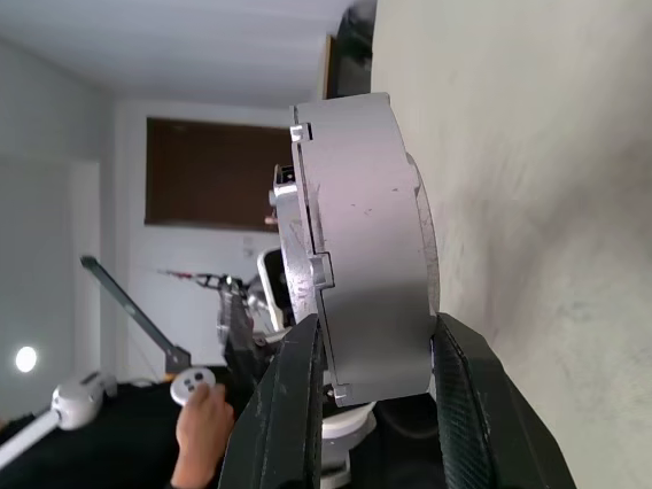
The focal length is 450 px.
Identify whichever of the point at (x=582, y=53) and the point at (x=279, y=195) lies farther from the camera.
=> point at (x=582, y=53)
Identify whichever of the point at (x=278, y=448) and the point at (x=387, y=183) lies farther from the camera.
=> point at (x=387, y=183)
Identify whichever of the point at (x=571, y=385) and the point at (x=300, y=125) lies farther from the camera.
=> point at (x=571, y=385)
